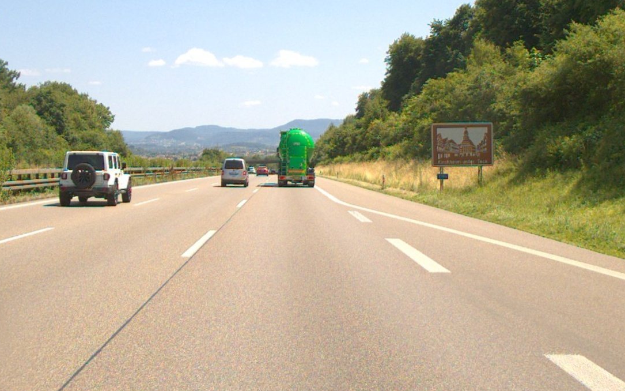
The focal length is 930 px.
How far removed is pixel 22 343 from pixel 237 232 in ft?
43.1

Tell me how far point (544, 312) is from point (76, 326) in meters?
4.81

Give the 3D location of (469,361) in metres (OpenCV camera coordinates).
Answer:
(1.23, 1.24, 7.43)

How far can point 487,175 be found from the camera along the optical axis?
152 feet

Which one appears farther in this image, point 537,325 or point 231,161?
point 231,161

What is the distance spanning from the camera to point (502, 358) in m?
7.49

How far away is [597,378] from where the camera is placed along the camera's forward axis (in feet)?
22.7

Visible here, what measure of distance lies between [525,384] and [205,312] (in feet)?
13.0

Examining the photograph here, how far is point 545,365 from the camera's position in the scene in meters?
7.23

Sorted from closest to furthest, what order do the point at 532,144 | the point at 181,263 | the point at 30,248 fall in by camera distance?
the point at 181,263 < the point at 30,248 < the point at 532,144

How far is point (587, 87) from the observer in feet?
148

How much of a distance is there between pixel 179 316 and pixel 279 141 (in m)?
54.3

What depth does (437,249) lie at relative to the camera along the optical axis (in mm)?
17214

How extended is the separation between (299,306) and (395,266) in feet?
14.2

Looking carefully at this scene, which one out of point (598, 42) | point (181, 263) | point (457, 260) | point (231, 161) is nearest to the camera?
point (181, 263)

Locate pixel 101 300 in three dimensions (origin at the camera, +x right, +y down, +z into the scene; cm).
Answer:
(-238, 113, 1045)

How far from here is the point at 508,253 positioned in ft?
53.9

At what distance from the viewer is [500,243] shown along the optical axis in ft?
61.2

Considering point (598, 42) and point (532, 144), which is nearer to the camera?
point (598, 42)

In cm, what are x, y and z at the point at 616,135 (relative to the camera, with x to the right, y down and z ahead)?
(1122, -213, 3473)

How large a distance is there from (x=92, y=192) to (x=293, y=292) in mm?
19550

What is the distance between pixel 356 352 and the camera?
769 centimetres

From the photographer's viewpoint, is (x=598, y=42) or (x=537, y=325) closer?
(x=537, y=325)
